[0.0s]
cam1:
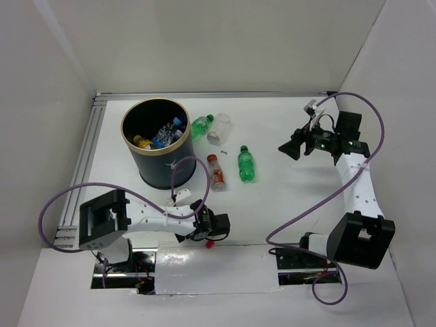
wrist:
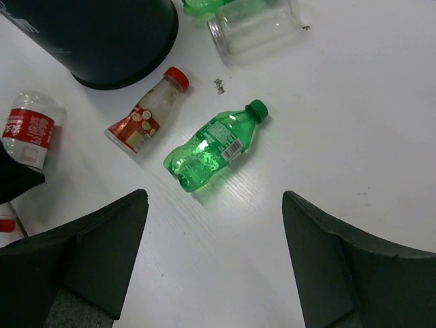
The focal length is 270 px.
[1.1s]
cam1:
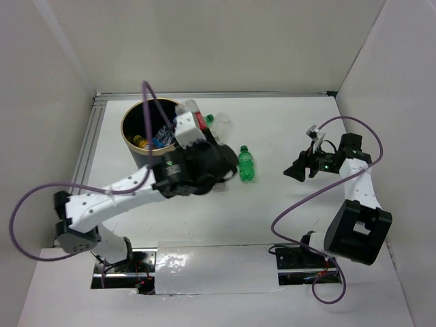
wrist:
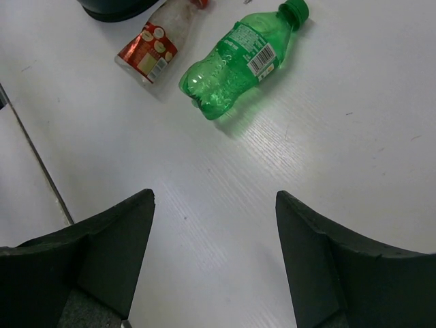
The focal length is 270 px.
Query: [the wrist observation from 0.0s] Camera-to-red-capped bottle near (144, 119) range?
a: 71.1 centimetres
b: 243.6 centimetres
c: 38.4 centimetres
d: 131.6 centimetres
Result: c
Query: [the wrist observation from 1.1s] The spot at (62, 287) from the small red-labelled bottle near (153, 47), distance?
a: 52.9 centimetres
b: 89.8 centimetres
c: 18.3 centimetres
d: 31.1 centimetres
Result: d
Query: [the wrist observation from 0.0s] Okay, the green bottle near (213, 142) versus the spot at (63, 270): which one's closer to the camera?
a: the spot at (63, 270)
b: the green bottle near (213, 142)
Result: a
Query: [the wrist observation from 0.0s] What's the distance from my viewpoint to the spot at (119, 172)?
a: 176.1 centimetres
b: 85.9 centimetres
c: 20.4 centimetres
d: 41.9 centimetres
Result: d
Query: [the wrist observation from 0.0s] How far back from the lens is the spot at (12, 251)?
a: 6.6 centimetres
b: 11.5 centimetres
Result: a
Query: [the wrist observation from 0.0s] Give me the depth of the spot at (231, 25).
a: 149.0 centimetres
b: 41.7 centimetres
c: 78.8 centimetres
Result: b
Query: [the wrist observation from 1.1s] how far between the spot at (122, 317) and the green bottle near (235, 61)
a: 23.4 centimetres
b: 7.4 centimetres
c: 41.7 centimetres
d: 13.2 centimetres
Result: a
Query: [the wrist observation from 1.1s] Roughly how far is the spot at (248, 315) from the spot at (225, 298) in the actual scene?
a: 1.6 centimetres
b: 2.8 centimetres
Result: b
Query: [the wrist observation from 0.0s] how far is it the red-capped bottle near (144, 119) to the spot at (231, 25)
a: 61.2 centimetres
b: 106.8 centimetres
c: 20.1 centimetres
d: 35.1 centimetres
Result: c
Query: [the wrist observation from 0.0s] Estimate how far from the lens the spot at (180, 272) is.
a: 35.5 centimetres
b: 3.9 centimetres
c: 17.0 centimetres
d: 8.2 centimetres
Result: a
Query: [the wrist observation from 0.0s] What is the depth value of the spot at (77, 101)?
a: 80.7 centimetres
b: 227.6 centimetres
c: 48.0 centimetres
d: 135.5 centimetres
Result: c
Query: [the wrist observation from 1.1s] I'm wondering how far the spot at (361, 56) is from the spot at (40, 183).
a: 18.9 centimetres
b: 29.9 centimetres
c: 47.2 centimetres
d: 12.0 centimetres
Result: c
